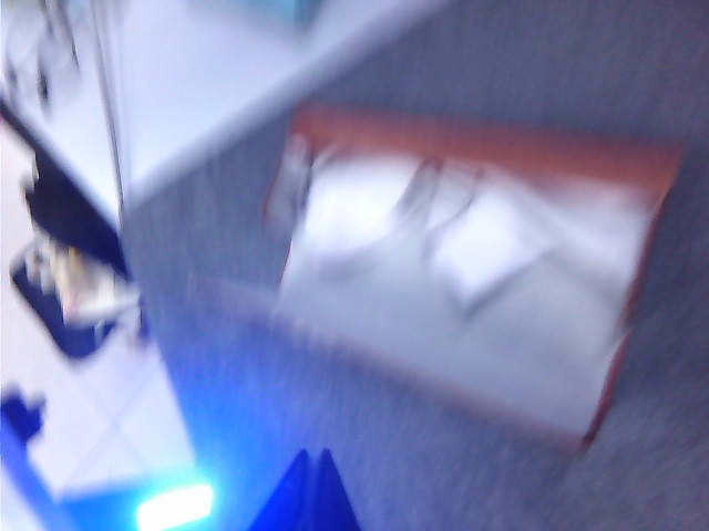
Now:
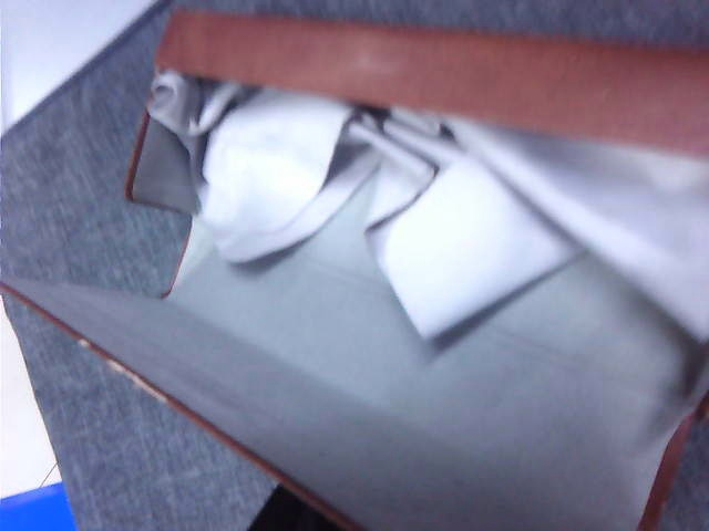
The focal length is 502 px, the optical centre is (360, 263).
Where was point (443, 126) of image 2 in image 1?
[479, 169]
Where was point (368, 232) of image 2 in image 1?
[425, 238]
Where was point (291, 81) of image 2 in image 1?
[383, 144]
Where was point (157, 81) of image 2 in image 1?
[290, 138]
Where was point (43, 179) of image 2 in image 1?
[172, 206]
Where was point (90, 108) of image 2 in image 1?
[213, 157]
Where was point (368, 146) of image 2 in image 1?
[427, 182]
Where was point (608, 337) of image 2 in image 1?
[576, 297]
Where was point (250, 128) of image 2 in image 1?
[346, 172]
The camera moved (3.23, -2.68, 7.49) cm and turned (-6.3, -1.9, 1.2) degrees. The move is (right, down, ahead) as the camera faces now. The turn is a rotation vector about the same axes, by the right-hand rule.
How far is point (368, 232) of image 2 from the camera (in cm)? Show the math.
Same point in image 1: (425, 238)
Lens distortion: small
Corrected for the turn = (425, 238) rotated by (6.3, 1.9, -1.2) degrees = (442, 180)
Parallax in x = 442 - 368 = 74 px
Pixels from centre = 442 - 360 = 82 px
Depth = (focal length * move right - pixels from centre * move ahead) / parallax = (502 * 3.23 - 82 * 7.49) / 74 = (1621.46 - 614.18) / 74 = 1007.28 / 74 = 13.6 cm
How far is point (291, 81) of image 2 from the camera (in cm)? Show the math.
Same point in image 1: (383, 144)
Lens distortion: small
Corrected for the turn = (383, 144) rotated by (6.3, 1.9, -1.2) degrees = (398, 83)
Parallax in x = 398 - 291 = 107 px
Pixels from centre = 398 - 360 = 38 px
Depth = (focal length * move right - pixels from centre * move ahead) / parallax = (502 * 3.23 - 38 * 7.49) / 107 = (1621.46 - 284.62) / 107 = 1336.84 / 107 = 12.5 cm
